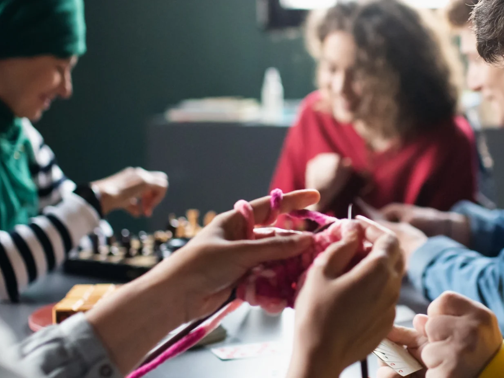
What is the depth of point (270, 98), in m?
3.633
